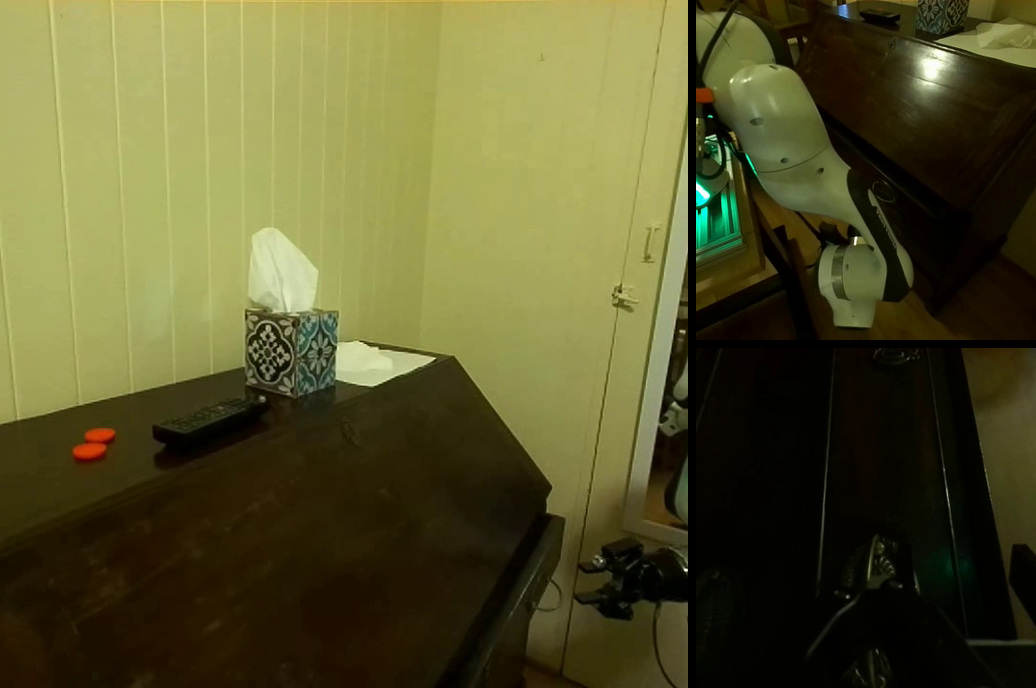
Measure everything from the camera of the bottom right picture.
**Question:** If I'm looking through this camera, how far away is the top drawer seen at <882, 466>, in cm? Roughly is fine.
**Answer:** I'd say 33 centimetres.

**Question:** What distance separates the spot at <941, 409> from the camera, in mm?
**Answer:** Somewhere near 349 millimetres.

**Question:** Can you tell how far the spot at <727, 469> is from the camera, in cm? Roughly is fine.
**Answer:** The depth is 35 centimetres.

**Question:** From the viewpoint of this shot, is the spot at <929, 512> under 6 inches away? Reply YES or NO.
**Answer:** NO

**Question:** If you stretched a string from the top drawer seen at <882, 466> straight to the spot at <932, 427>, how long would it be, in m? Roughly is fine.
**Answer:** It's about 0.07 metres.

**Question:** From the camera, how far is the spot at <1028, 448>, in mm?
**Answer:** Close to 409 millimetres.

